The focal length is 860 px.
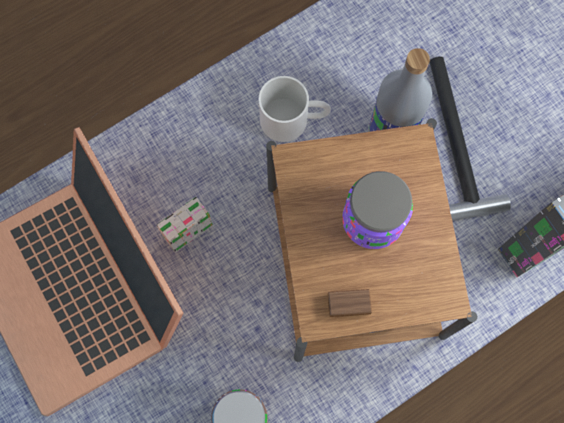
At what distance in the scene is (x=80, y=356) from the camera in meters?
1.312

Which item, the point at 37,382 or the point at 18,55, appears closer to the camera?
the point at 37,382

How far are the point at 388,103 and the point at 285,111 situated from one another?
0.247 m

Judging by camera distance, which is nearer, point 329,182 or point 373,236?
point 373,236

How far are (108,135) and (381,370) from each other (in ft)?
1.901

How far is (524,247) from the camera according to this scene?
1263 millimetres

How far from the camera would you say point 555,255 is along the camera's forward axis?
4.491ft

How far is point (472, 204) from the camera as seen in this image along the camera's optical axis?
136.3 cm

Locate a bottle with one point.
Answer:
[403, 94]

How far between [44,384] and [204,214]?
1.151 feet

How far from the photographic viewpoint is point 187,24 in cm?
250.3

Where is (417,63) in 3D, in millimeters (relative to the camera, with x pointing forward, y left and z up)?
(1126, -177, 193)

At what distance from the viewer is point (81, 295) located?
4.383 ft

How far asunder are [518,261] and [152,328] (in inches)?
22.29

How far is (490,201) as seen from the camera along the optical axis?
1364 mm

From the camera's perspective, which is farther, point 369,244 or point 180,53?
point 180,53

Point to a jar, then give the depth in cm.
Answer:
[377,209], 107.0 cm

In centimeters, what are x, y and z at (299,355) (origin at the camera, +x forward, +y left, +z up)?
(122.4, -2.6, -20.5)

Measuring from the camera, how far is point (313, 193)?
117.7 centimetres
